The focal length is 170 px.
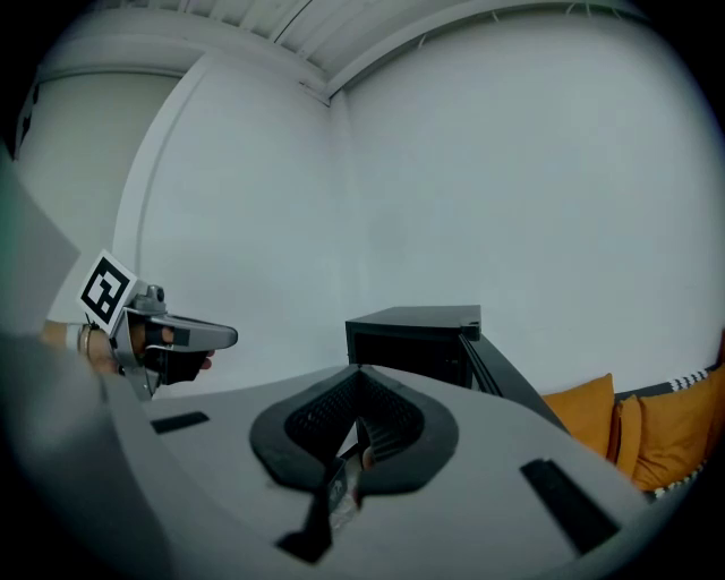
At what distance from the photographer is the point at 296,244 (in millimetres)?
772

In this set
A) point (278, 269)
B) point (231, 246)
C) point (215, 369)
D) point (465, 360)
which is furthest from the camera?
point (278, 269)

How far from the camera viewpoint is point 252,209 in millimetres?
617

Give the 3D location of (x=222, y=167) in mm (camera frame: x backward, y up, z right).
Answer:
(-506, 503, -589)

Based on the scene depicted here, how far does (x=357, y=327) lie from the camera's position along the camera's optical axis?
0.522 m

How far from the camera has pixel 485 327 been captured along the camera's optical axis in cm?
56.8

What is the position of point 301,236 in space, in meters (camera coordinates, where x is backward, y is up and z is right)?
(-0.796, 0.250, -0.301)

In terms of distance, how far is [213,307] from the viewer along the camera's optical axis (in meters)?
0.494

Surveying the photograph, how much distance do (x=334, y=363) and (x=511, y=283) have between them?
2.910 ft

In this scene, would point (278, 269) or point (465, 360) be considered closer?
point (465, 360)

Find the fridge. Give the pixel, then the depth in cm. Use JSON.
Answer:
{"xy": [414, 335], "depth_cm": 41.6}

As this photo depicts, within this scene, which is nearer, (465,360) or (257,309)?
(465,360)

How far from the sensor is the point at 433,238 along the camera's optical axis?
2.228 ft

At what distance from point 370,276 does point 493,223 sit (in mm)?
586

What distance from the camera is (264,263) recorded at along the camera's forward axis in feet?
2.145

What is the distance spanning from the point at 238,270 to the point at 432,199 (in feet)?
2.778

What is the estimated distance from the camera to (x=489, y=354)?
19.9 centimetres

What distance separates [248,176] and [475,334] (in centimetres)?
97.8
